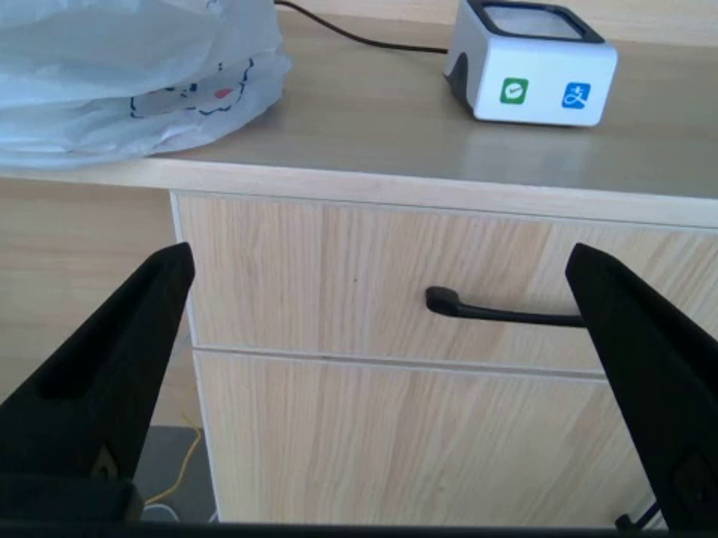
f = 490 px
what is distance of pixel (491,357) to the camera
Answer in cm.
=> 35.2 centimeters
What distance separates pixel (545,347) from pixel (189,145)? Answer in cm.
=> 27.0 centimeters
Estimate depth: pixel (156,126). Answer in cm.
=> 23.9 centimeters
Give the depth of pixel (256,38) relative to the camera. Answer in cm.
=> 27.6 centimeters
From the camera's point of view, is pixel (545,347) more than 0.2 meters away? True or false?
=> true
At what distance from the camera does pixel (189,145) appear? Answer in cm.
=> 25.3 centimeters
